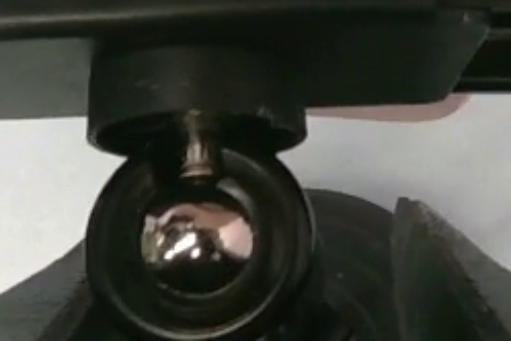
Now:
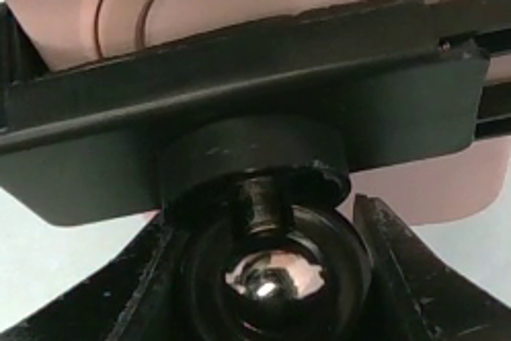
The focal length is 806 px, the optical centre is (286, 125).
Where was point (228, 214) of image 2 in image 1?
moved
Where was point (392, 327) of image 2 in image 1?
on the gripper
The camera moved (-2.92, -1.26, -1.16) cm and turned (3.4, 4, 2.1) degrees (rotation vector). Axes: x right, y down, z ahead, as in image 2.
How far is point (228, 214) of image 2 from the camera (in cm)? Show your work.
Same point in image 1: it moved, so can't triangulate
Depth by eye ~ 11.5 cm
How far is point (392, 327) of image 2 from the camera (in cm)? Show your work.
Same point in image 1: it moves with the camera, so can't triangulate
Depth by eye ~ 8.6 cm
